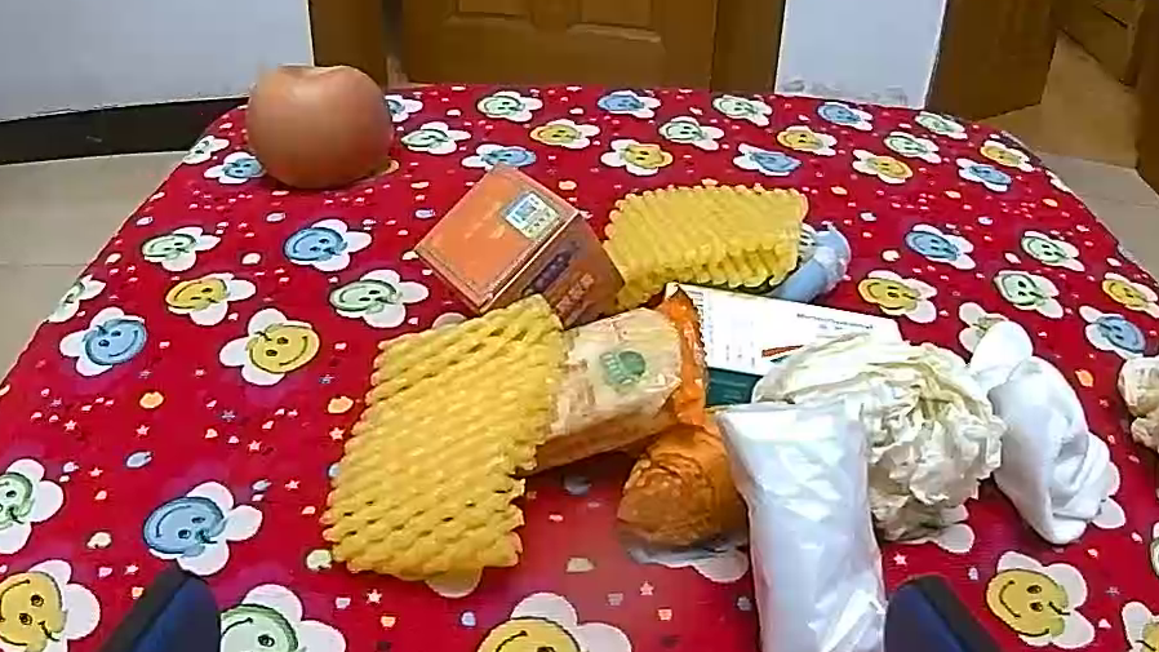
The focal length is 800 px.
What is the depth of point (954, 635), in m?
0.087
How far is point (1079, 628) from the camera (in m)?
0.189
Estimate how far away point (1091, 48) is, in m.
2.708
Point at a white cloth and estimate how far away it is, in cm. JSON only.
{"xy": [1057, 477], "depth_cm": 20.4}
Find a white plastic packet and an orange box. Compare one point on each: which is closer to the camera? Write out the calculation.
White plastic packet: at (799, 460), depth ≈ 17.6 cm
Orange box: at (513, 238), depth ≈ 24.7 cm
Compare the depths: 17.6 < 24.7
Closer: white plastic packet
